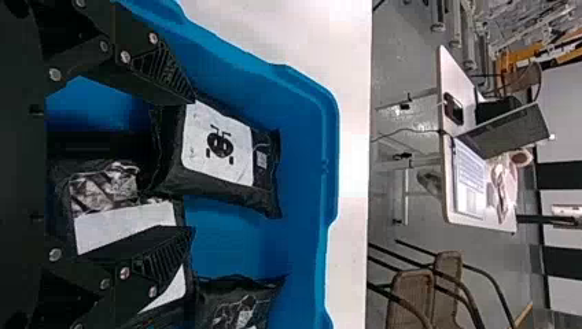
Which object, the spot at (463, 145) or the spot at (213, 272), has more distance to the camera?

The spot at (463, 145) is farther.

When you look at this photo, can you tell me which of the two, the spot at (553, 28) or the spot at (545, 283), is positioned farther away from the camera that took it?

the spot at (545, 283)

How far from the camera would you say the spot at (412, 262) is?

The spot at (412, 262) sits about 1.57 metres away.

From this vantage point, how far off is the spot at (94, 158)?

Roughly 0.19 metres from the viewpoint.

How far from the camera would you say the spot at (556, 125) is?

6.99 metres, roughly.

